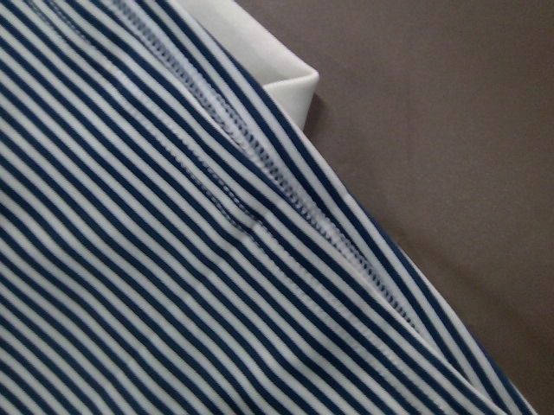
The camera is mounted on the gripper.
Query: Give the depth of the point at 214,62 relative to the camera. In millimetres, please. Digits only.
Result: 140
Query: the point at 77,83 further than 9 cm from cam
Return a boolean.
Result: true
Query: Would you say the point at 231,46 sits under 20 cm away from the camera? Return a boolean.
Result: true
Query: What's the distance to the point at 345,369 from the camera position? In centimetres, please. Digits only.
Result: 13.7
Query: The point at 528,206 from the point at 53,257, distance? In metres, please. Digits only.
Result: 0.172
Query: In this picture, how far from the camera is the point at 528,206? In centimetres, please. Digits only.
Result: 14.7
